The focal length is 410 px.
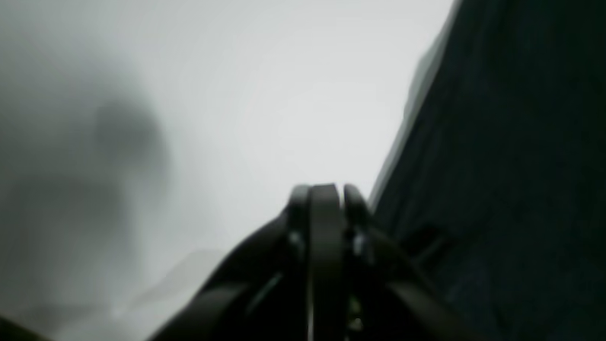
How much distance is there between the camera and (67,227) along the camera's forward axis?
21.8cm

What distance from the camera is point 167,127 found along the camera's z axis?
22.7cm

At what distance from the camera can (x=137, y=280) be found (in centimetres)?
21.0

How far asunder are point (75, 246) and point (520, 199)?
236 millimetres

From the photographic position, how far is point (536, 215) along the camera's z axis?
0.217 metres

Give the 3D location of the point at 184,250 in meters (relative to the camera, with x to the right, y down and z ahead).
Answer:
(-0.060, 0.041, 0.212)

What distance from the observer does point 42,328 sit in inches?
8.14

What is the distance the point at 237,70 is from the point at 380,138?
8.5 centimetres

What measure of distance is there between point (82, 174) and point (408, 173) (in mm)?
172

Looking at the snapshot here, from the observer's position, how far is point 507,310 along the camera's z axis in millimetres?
208

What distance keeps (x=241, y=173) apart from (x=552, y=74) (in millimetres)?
180

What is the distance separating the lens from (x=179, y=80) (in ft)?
0.766

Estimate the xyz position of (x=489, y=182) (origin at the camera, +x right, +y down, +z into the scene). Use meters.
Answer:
(0.101, 0.006, 0.219)

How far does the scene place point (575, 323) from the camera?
20.6 cm

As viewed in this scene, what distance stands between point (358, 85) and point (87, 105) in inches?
5.77

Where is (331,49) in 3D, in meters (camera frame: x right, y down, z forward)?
(0.016, -0.065, 0.233)

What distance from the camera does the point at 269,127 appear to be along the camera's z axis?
0.224 metres

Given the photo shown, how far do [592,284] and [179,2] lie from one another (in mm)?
275
